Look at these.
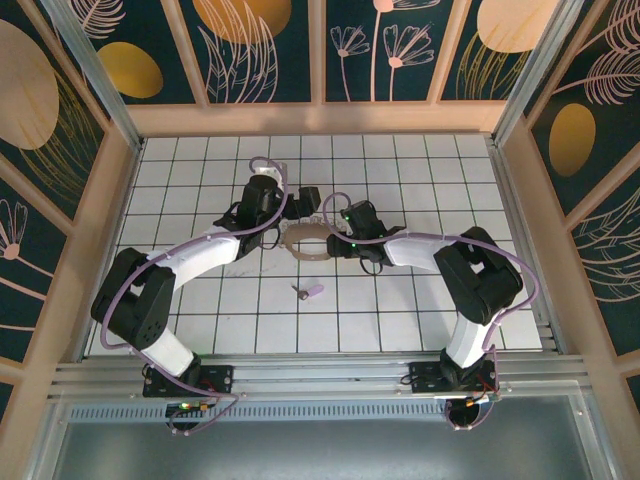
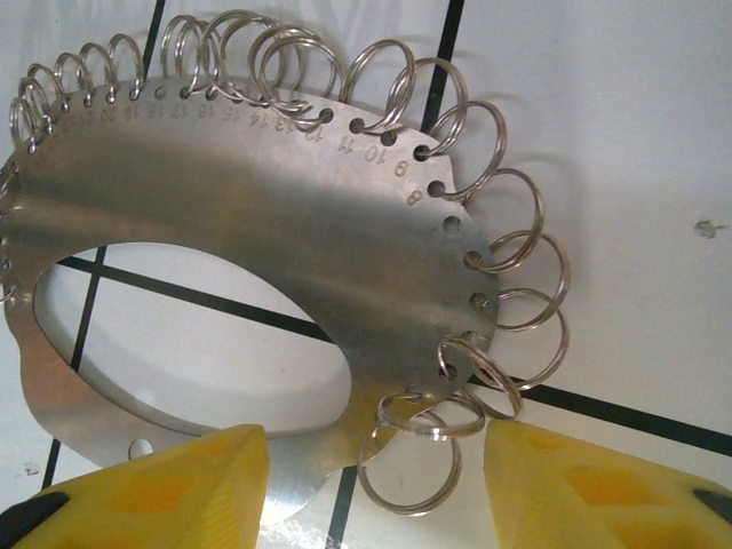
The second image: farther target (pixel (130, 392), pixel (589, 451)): pixel (130, 392)
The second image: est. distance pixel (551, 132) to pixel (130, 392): 13.8 cm
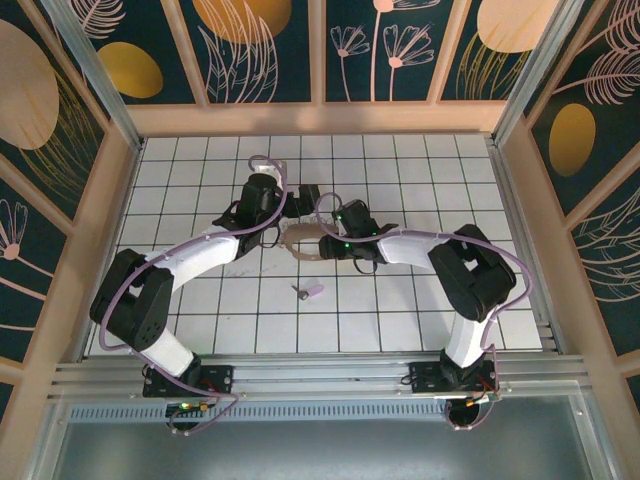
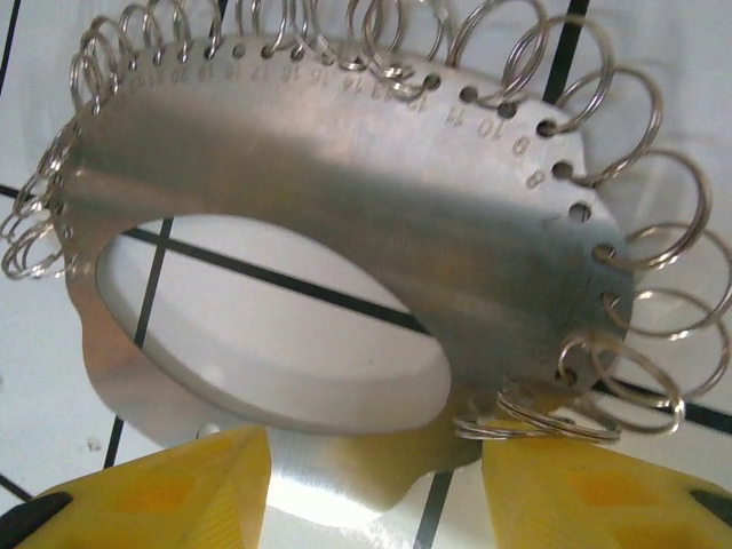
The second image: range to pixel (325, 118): 12.3 cm
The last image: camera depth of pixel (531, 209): 9.9 cm
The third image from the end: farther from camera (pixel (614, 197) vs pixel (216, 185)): pixel (216, 185)
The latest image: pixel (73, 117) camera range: 15.1 cm
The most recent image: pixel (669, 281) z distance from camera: 8.9 cm
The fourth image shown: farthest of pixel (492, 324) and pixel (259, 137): pixel (259, 137)
